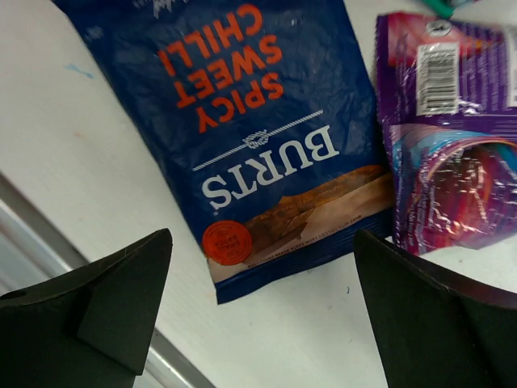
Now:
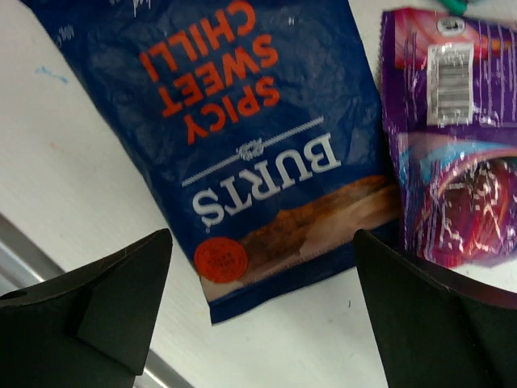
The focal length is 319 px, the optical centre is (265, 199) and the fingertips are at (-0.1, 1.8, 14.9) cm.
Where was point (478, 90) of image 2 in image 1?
[463, 85]
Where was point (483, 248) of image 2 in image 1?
[470, 228]
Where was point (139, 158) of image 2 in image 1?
[155, 146]
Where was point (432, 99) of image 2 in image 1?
[421, 92]
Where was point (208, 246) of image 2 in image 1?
[215, 228]
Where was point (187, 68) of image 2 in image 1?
[200, 64]
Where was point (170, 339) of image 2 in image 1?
[178, 321]
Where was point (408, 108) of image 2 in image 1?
[400, 102]
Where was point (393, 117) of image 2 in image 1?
[386, 110]
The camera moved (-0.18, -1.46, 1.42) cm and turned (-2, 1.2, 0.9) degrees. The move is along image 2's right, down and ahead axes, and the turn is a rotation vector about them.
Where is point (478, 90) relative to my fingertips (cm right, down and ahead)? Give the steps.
Match in image 1: (463, 85)
Lens distortion: small
With the camera's turn undone = (463, 85) rotated by (2, -1.2, -0.9) degrees = (455, 71)
Shift in x = 455 − 478 = -23 px
Pixels from centre = 455 − 265 = 190 px
Depth = (focal length × move right − pixels from centre × move ahead) ÷ shift = (319 × (-0.18) − 190 × 1.42) ÷ (-23) = (-57.42 − 269.8) ÷ (-23) = -327.22 ÷ (-23) = 14.2 cm
Right of the camera ≈ 9.7 cm
Down from the camera ≈ -4.9 cm
From the fingertips = (right, down, depth) − fingertips = (9.7, -4.9, 14.2) − (-0.1, 1.8, 14.9) = (9.8, -6.7, -0.7) cm
If I closed now, would that point be between the fingertips? no
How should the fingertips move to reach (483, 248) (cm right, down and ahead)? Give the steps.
Match in image 1: (470, 228)
Lens distortion: small
With the camera's turn undone = (470, 228) rotated by (2, -1.2, -0.9) degrees = (461, 213)
Shift in y = 213 − 248 = -35 px
Pixels from centre = 213 − 199 = 14 px
Depth = (focal length × move down − pixels from centre × move ahead) ÷ shift = (319 × (-1.46) − 14 × 1.42) ÷ (-35) = (-465.74 − 19.88) ÷ (-35) = -485.62 ÷ (-35) = 13.9 cm
Right of the camera ≈ 9.7 cm
Down from the camera ≈ 2.2 cm
From the fingertips = (right, down, depth) − fingertips = (9.7, 2.2, 13.9) − (-0.1, 1.8, 14.9) = (9.8, 0.4, -1.0) cm
If I closed now, would that point be between the fingertips? no
